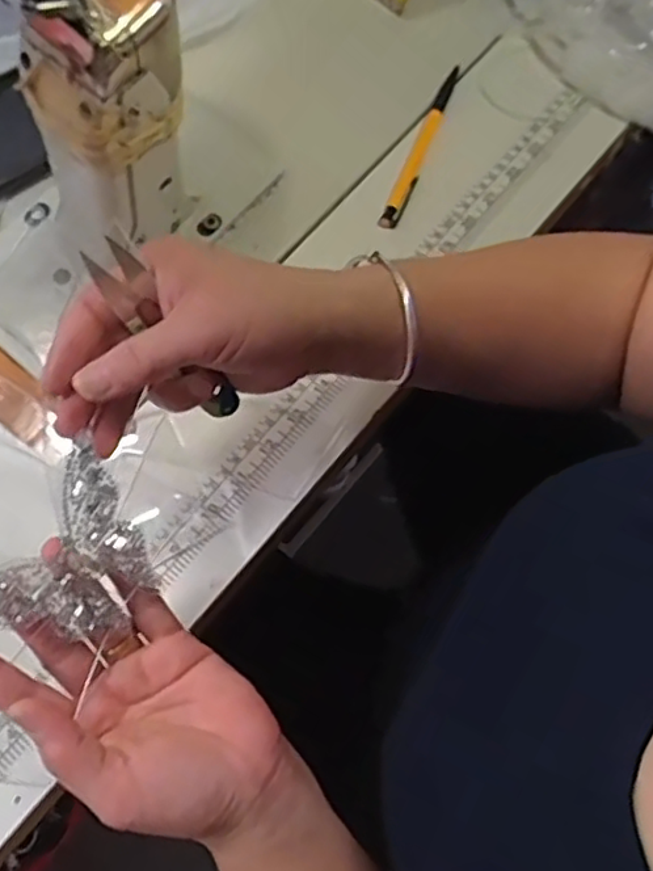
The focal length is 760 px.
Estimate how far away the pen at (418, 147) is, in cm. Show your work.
Opposite edges: (459, 66), (384, 229)
True size across the view ~ 12.4 cm
Size in the image = sqrt((459 - 384)**2 + (229 - 66)**2) = 179 px
Depth = focal length * true size / size in the image = 760 * 12.4 / 179 = 52.6 cm
